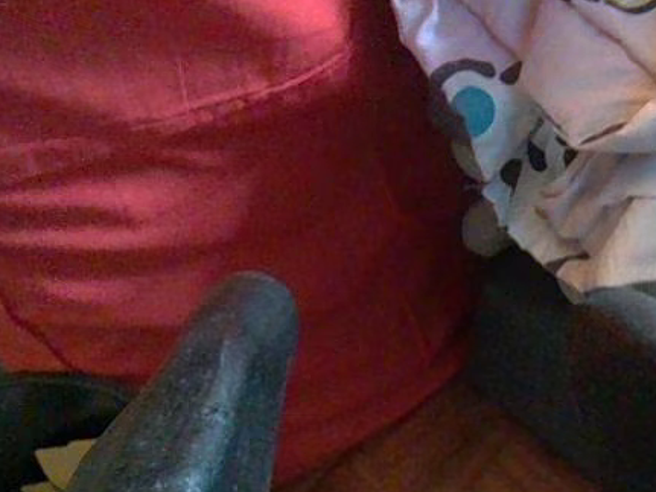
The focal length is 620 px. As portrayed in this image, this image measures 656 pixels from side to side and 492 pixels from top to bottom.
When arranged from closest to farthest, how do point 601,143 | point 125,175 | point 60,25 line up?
point 60,25
point 601,143
point 125,175

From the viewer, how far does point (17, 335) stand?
269mm

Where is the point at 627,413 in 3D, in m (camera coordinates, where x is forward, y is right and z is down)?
(0.077, 0.040, 0.022)

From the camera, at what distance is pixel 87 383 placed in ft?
0.98

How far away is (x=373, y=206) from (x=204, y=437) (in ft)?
0.93

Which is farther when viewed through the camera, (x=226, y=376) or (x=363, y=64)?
(x=363, y=64)

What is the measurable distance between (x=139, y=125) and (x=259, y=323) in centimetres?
14.6

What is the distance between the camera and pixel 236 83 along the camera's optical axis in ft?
0.73

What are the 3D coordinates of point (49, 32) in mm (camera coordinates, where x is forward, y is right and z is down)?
(169, -72, -55)

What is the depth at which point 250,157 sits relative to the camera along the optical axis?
25.7cm

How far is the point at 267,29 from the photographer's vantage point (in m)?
0.21

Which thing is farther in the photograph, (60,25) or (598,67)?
(598,67)

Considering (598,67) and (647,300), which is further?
(598,67)

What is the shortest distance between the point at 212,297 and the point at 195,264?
19.0 centimetres

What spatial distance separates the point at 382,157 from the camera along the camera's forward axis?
322mm

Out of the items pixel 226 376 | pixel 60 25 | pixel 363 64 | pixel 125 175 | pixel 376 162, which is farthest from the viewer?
pixel 376 162

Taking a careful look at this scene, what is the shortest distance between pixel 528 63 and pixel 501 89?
0.01 meters

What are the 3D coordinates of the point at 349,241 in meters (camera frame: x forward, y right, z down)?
(0.340, 0.012, -0.002)

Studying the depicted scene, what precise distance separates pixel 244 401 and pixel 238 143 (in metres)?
0.19

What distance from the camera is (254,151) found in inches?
10.04

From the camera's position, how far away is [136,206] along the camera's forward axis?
9.30 inches

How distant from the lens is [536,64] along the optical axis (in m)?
0.22

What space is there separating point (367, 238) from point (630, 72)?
0.18 m
